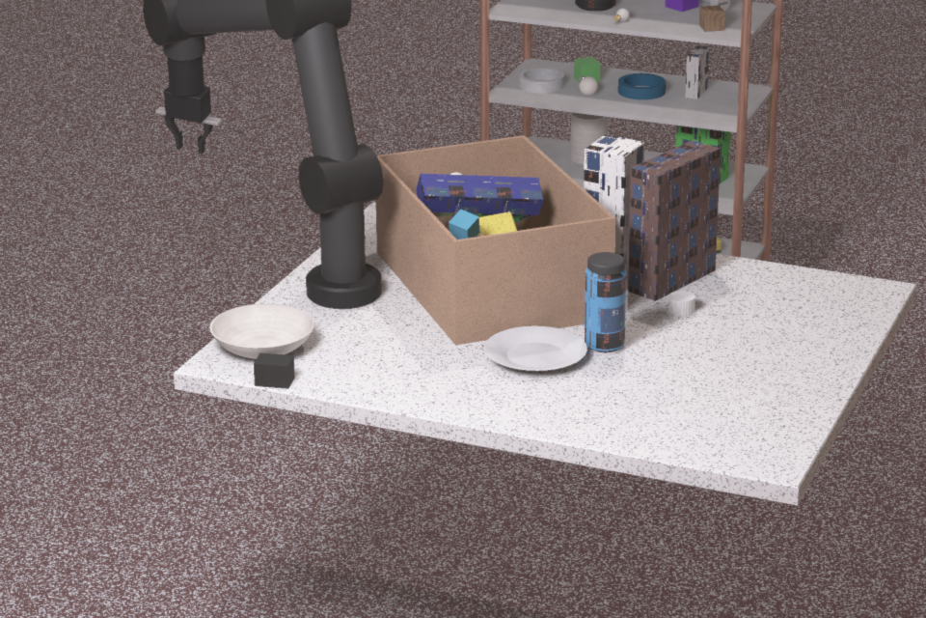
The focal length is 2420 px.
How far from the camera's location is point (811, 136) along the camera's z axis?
633.7 cm

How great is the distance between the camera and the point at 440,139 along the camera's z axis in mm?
6333

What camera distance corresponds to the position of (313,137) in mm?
3717

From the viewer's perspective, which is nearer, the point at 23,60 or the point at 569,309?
the point at 569,309

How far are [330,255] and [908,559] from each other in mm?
1293

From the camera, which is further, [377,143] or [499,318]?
[377,143]

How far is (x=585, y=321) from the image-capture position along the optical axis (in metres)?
3.633

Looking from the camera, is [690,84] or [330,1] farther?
[690,84]

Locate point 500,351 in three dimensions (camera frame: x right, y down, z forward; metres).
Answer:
(0.056, 0.064, 3.615)

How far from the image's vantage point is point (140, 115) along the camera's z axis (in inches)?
256.39

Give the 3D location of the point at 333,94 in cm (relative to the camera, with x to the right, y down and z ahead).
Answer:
(-19.8, -32.8, 369.3)

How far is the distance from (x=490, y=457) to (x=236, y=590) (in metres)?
0.672

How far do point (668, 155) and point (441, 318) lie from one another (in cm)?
44.5

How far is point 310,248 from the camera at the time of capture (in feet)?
18.635

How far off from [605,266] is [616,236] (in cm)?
30.8

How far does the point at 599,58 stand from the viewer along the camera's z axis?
692.2 cm

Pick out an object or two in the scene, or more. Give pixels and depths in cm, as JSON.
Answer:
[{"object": "block", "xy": [274, 371], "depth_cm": 351.9}, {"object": "cube", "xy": [464, 225], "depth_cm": 371.9}]

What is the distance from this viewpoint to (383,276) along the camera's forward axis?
12.771ft
